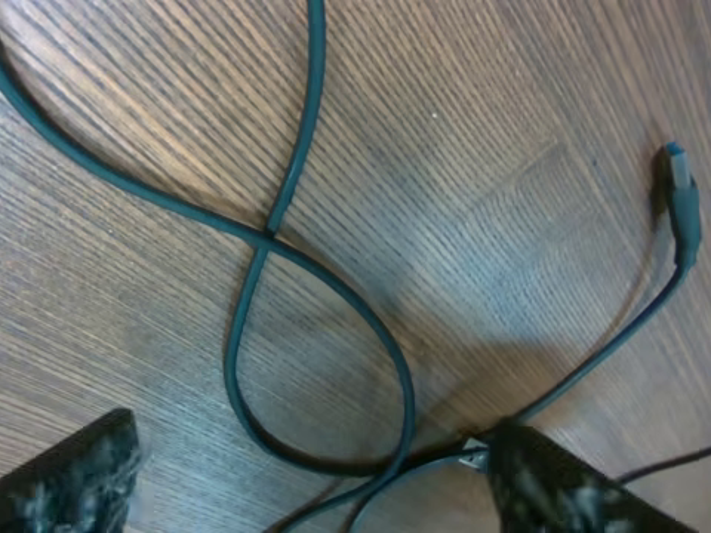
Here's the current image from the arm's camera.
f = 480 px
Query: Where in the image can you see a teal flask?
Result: I don't see the teal flask anywhere in the frame.
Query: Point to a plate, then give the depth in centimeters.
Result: I can't tell, because I don't see any plate.
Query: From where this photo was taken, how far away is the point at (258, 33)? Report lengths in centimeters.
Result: It's 11.8cm away.
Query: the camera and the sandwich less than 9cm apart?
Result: I don't see the sandwich anywhere in the frame.
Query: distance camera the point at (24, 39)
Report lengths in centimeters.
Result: I'd say 10.3cm.
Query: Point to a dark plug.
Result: (683, 193)
